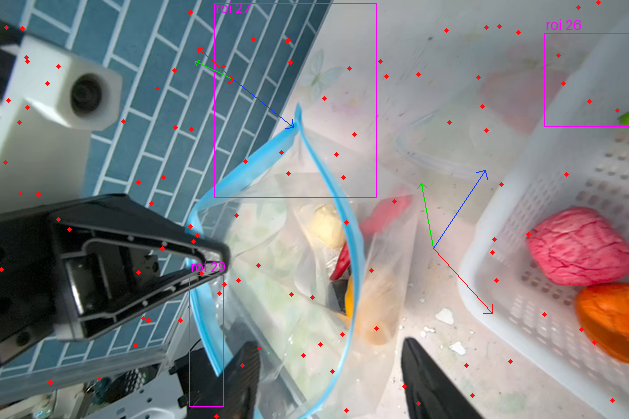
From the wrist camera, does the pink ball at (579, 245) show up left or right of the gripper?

right

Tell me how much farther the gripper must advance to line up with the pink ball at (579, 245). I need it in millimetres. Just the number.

111

